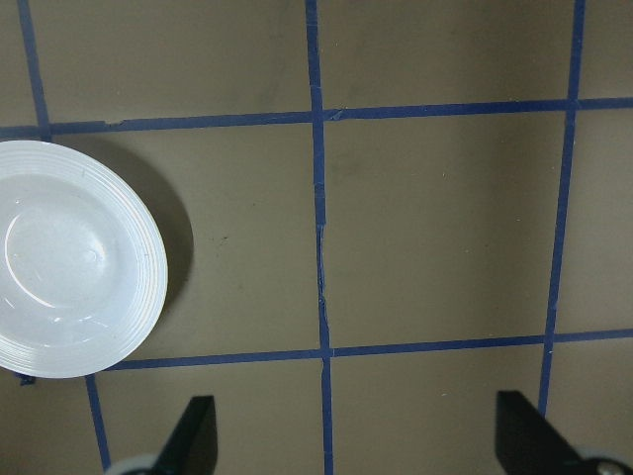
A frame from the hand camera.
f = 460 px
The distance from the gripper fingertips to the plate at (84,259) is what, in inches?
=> The Euclidean distance from the gripper fingertips to the plate at (84,259) is 14.2 inches.
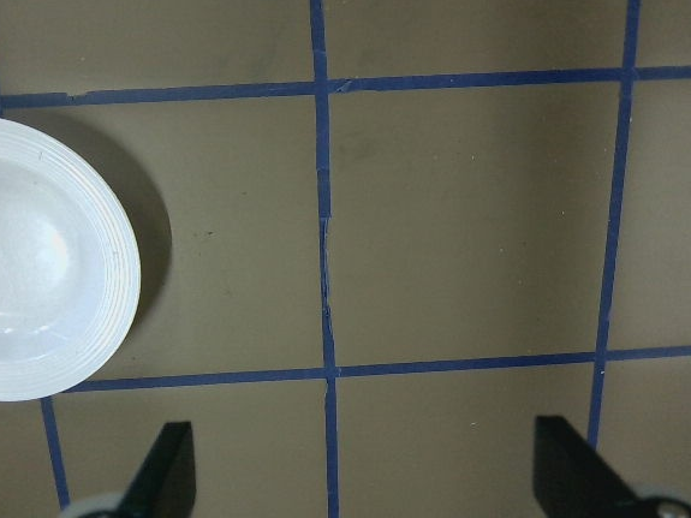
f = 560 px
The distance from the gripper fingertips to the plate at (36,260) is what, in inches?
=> The Euclidean distance from the gripper fingertips to the plate at (36,260) is 14.4 inches.
